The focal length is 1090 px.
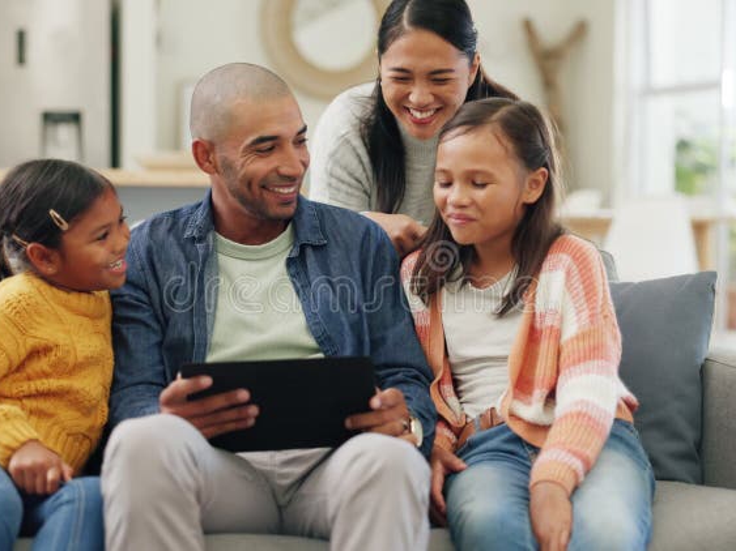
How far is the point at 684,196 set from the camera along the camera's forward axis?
6.49 meters

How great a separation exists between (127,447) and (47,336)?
351 millimetres

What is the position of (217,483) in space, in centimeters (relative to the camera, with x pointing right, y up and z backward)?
(-23, -31, -164)

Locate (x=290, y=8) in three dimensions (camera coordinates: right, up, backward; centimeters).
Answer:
(-50, 173, -707)

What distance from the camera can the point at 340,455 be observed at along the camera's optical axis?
1.60 meters

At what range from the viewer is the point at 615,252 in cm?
428

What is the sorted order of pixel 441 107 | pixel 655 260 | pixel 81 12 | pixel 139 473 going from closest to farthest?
1. pixel 139 473
2. pixel 441 107
3. pixel 655 260
4. pixel 81 12

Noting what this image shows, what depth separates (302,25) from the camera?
711 centimetres

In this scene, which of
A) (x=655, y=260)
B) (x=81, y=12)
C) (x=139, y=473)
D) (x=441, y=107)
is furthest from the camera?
(x=81, y=12)

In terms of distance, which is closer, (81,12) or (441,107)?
(441,107)

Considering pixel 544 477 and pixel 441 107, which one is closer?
pixel 544 477

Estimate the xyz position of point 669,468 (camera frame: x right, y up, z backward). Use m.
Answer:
(0.55, -0.35, -1.99)

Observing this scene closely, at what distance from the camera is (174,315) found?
1873 mm

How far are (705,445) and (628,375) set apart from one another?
0.62 ft

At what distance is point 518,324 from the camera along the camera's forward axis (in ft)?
6.27

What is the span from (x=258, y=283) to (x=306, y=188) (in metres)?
4.07

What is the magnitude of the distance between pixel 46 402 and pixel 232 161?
1.67 ft

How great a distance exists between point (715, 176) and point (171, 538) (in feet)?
17.9

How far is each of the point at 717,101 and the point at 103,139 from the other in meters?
3.49

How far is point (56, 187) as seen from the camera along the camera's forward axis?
1.79 m

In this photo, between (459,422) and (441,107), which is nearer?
(459,422)

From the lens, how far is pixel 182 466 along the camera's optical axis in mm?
1506

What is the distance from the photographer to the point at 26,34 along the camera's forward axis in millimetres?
6081
